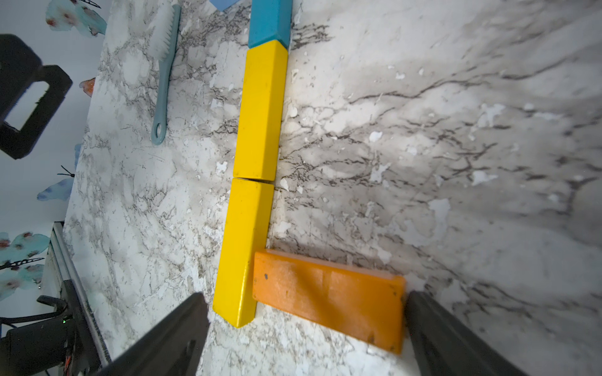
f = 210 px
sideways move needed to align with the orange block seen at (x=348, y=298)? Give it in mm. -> right 22
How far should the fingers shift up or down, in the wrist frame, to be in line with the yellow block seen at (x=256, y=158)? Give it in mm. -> up 39
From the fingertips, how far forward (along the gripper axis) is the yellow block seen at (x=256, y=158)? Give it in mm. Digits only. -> 74
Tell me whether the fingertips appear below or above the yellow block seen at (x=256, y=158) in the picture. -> below
